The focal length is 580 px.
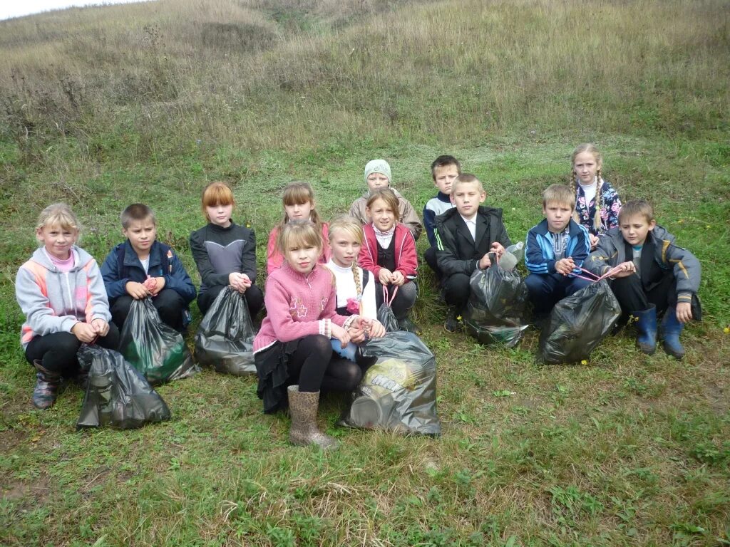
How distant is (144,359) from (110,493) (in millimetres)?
1265

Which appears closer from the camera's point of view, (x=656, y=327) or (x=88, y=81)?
(x=656, y=327)

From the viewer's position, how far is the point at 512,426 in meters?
3.37

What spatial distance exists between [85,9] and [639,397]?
21723mm

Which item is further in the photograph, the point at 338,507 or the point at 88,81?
the point at 88,81

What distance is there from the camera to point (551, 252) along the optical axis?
4527 mm

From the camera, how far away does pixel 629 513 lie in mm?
2598

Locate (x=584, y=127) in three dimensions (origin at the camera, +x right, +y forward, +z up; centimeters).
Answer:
(349, 923, 233)

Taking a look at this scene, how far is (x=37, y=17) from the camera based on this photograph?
1931cm

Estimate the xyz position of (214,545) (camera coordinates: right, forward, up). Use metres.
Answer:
(-0.62, 2.40, -1.13)

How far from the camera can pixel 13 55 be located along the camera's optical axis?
12.2 m

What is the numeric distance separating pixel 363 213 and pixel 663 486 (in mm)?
3146

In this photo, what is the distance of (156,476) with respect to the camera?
287 centimetres

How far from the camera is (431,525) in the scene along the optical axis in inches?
100

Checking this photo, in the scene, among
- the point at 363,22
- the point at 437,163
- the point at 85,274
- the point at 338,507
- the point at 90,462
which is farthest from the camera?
the point at 363,22

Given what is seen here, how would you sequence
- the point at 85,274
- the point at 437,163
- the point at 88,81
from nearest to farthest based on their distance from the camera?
1. the point at 85,274
2. the point at 437,163
3. the point at 88,81

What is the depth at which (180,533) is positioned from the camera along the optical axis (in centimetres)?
246

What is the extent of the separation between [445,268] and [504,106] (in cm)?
618

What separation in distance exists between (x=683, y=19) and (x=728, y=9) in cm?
128

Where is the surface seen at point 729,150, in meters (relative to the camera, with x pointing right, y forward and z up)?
(4.85, 7.74, 1.64)

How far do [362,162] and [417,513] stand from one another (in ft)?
20.8

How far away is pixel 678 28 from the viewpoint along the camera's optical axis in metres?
11.9

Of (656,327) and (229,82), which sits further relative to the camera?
(229,82)
